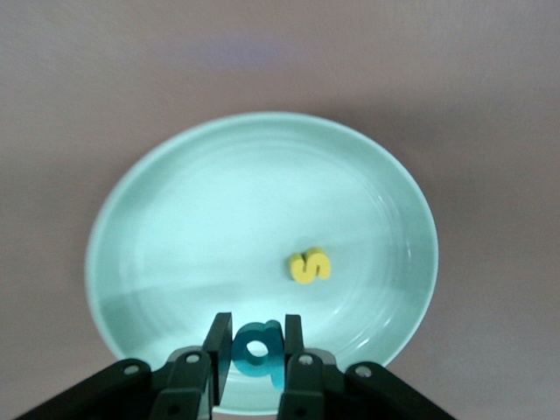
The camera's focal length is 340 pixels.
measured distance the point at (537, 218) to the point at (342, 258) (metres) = 0.14
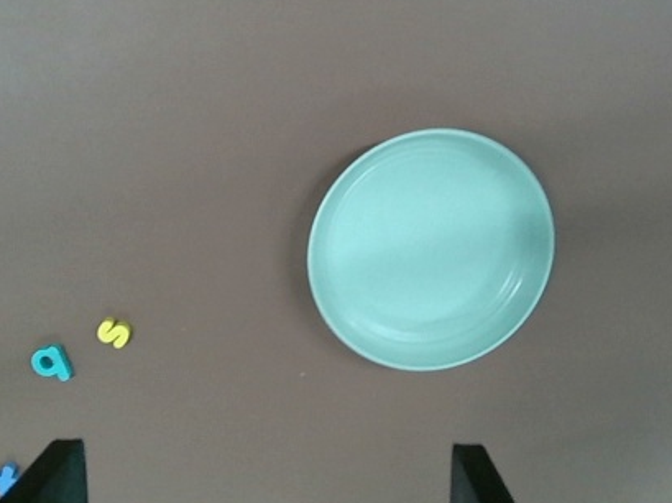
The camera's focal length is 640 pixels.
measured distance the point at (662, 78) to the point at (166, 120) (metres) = 0.39
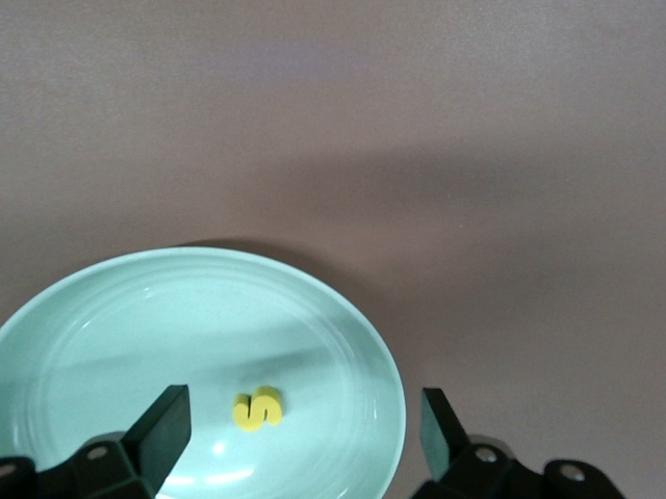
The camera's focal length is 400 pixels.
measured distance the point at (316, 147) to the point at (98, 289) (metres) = 0.12
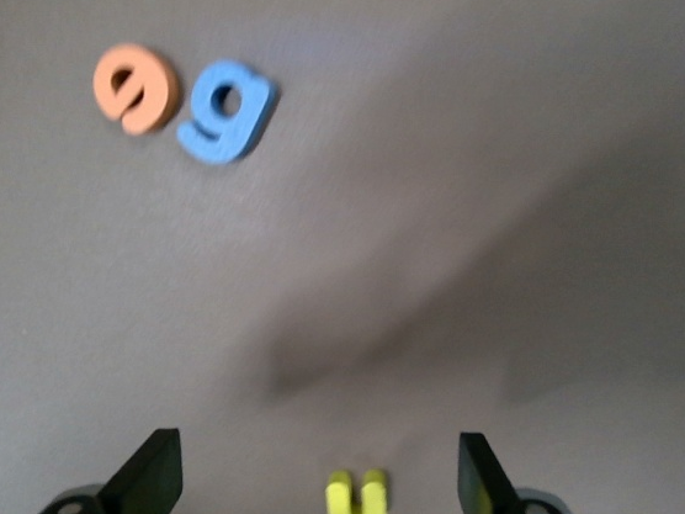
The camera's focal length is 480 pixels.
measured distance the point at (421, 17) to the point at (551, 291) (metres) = 0.10
